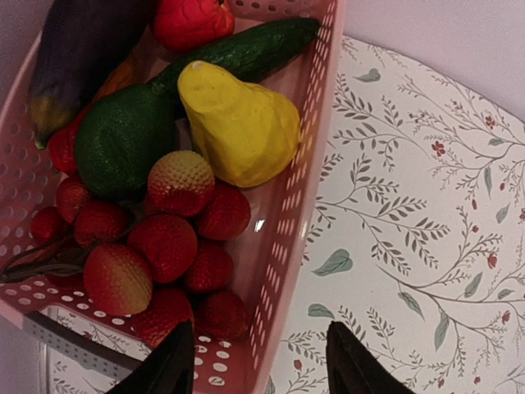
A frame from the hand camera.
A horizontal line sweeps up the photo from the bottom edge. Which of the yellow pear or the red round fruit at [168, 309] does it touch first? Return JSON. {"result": "the red round fruit"}
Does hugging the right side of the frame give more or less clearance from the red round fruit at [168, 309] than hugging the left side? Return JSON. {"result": "more"}
